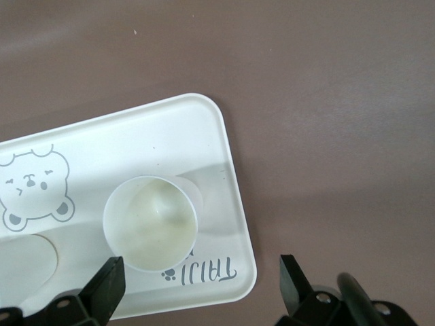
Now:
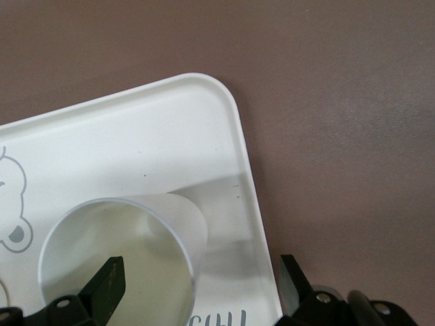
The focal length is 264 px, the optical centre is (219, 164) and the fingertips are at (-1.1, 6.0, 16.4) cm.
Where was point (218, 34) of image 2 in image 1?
[209, 65]
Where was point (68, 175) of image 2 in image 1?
[101, 165]
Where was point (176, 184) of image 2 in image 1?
[180, 170]
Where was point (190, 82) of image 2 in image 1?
[189, 99]
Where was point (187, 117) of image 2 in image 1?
[187, 123]
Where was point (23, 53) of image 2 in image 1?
[65, 75]
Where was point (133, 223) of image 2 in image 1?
[151, 197]
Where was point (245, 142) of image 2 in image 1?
[228, 141]
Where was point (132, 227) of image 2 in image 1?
[150, 200]
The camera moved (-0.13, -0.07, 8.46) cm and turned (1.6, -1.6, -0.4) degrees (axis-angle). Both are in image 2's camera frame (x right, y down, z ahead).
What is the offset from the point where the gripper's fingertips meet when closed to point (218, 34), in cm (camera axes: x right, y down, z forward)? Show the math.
Same point in image 1: (209, 65)
Lens distortion: small
Corrected for the turn = (209, 65) rotated by (-1.6, 1.6, 0.4) degrees = (217, 73)
Disparity in y = 73 − 34 = 39 px
Pixels from centre = 73 − 164 = -91 px
Depth = (focal length × move down − pixels from centre × move ahead) ÷ disparity = (264 × (-0.07) − (-91) × 8.46) ÷ 39 = (-18.48 − (-769.86)) ÷ 39 = 751.38 ÷ 39 = 19.3 cm
Right of the camera = (x − centre x) × depth ÷ focal length = (218 − 219) × 19.3 ÷ 264 = -0.1 cm
Down from the camera = (y − centre y) × depth ÷ focal length = (34 − 164) × 19.3 ÷ 264 = -9.5 cm
Offset = (right, down, depth) − fingertips = (-0.1, -9.5, 19.3) − (-1.1, 6.0, 16.4) = (1.0, -15.5, 2.9) cm
Between the fingers? no
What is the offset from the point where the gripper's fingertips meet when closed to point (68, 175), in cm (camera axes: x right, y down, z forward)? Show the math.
Same point in image 1: (101, 165)
Lens distortion: small
Corrected for the turn = (101, 165) rotated by (-1.6, 1.6, 0.4) degrees = (110, 172)
Disparity in x = 110 − 68 = 42 px
Pixels from centre = 110 − 219 = -109 px
Depth = (focal length × move right − pixels from centre × move ahead) ÷ disparity = (264 × (-0.13) − (-109) × 8.46) ÷ 42 = (-34.32 − (-922.14)) ÷ 42 = 887.82 ÷ 42 = 21.1 cm
Right of the camera = (x − centre x) × depth ÷ focal length = (68 − 219) × 21.1 ÷ 264 = -12.1 cm
Down from the camera = (y − centre y) × depth ÷ focal length = (175 − 164) × 21.1 ÷ 264 = 0.9 cm
Offset = (right, down, depth) − fingertips = (-12.1, 0.9, 21.1) − (-1.1, 6.0, 16.4) = (-11.0, -5.1, 4.7) cm
Between the fingers? no
